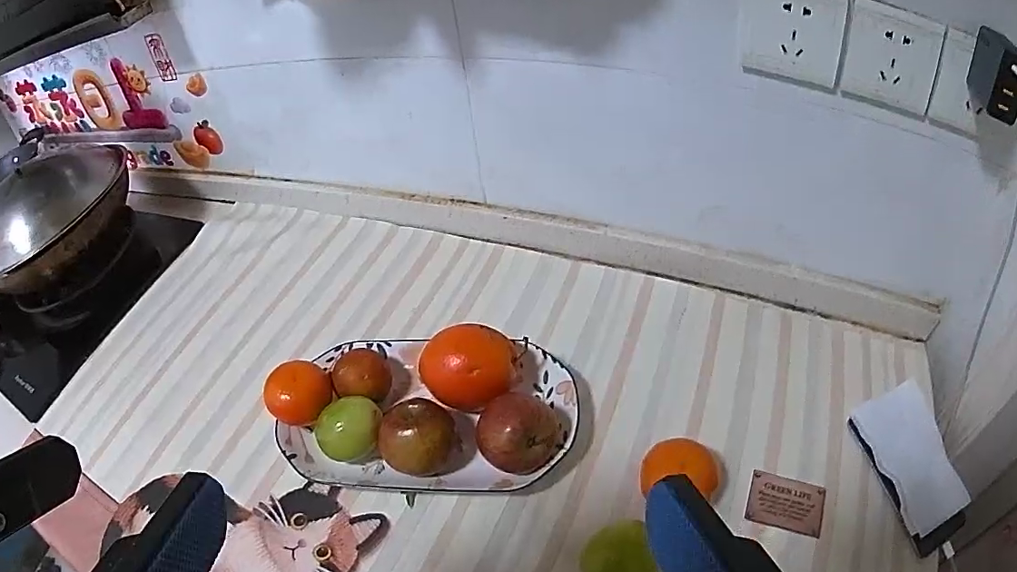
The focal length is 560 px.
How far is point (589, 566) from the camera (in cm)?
37.5
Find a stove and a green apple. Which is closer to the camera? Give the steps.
Stove: pixel (31, 344), depth: about 71.1 cm
Green apple: pixel (349, 422), depth: about 46.6 cm
Compare the depths: 46.6 < 71.1
Answer: green apple
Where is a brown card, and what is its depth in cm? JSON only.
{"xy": [788, 504], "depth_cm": 39.3}
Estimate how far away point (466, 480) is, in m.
0.457
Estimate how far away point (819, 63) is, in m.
0.345
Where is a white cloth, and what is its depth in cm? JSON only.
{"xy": [899, 427], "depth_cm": 38.8}
